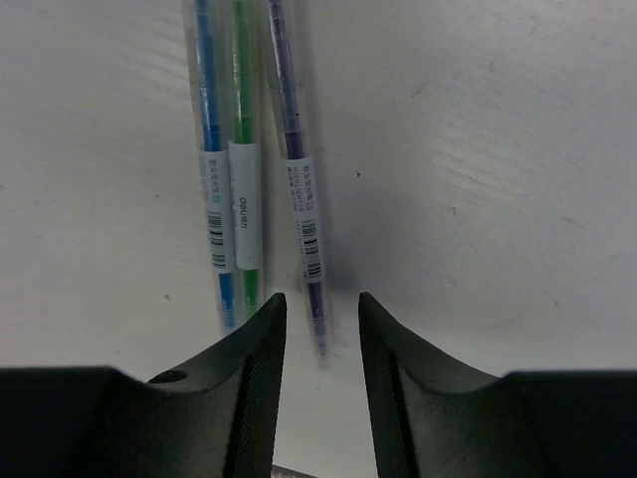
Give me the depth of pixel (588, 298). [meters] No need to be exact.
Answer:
0.15m
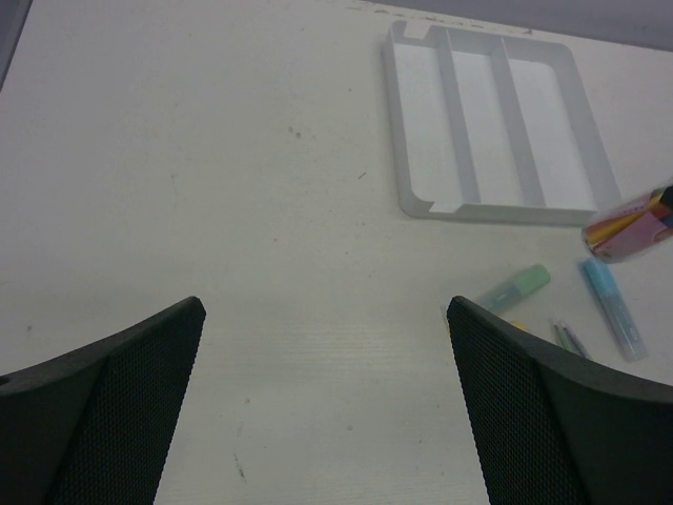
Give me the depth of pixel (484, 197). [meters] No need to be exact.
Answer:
0.47m
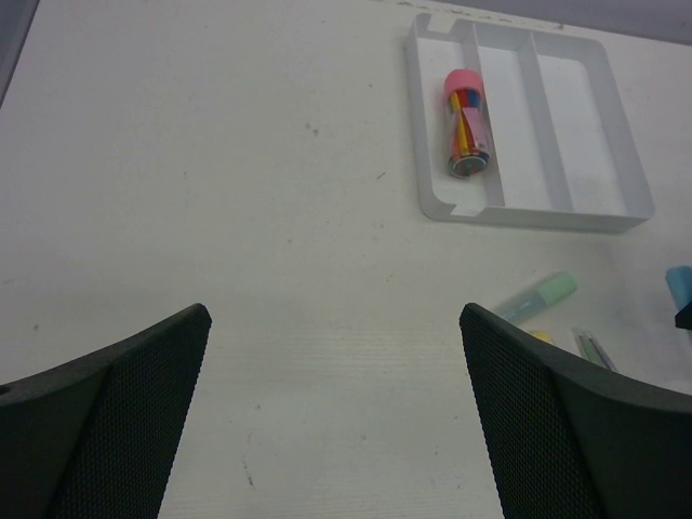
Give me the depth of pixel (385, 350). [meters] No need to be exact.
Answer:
0.38m
